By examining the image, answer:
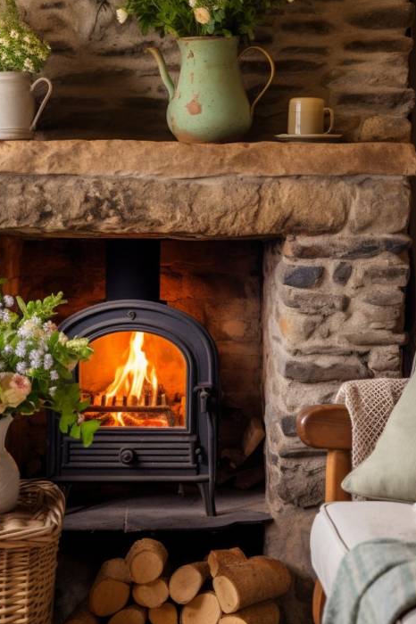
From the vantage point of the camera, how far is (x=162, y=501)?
3163 mm

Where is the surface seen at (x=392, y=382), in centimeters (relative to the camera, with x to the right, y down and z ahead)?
(50, 19, 262)

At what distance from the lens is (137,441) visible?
2996 mm

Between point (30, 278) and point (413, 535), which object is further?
point (30, 278)

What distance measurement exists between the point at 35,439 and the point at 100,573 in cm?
78

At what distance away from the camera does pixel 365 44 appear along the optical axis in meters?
3.00

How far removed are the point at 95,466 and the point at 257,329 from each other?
2.71ft

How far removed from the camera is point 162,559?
2.73 m

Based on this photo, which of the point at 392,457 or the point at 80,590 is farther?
the point at 80,590

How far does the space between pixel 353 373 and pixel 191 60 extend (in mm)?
1056

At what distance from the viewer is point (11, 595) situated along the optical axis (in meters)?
2.28

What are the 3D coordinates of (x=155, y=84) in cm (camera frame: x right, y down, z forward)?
(-17, -73, 304)

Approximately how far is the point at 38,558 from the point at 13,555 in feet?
0.25

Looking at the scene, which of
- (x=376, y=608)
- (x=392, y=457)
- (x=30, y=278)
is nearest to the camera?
(x=376, y=608)

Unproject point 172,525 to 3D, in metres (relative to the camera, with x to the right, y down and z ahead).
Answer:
(-0.11, 0.65, 2.92)

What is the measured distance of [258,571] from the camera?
271 centimetres

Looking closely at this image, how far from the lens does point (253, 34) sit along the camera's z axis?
2.99 m

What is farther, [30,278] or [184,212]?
[30,278]

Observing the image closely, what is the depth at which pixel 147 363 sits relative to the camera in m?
3.27

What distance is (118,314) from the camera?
2.93 m

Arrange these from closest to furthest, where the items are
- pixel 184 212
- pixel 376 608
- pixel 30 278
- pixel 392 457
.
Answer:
pixel 376 608, pixel 392 457, pixel 184 212, pixel 30 278

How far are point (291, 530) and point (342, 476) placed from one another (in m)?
0.48

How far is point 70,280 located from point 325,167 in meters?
1.11
